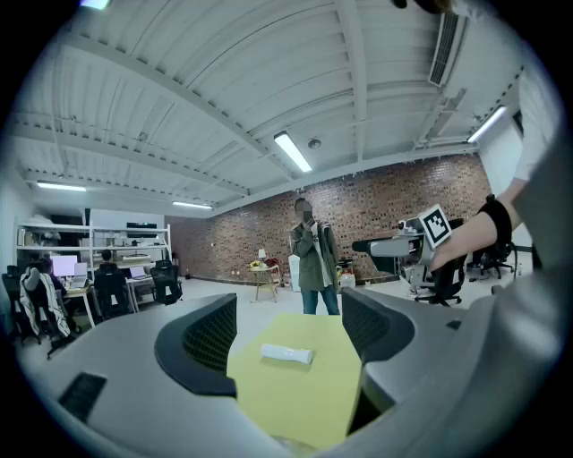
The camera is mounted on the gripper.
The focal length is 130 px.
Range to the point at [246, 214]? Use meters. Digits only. 3.73
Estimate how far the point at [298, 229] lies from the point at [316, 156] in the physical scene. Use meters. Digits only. 2.06
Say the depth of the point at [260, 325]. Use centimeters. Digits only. 170
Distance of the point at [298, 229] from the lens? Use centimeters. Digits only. 129
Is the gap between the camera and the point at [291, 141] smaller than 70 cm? No
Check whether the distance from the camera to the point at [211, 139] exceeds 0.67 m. Yes
